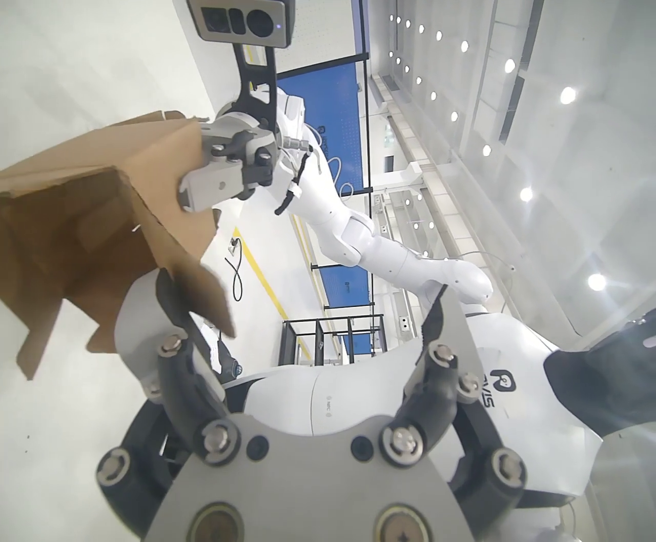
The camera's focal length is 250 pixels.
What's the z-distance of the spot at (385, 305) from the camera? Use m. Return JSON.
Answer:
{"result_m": 5.219}
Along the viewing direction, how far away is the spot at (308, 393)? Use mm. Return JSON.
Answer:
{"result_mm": 505}
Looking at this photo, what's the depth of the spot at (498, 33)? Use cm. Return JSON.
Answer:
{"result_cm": 349.6}
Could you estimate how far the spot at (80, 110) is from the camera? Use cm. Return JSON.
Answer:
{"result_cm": 23.9}
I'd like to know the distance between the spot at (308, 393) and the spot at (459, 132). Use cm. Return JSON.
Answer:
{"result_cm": 623.4}
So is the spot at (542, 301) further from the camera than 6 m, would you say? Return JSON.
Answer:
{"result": false}
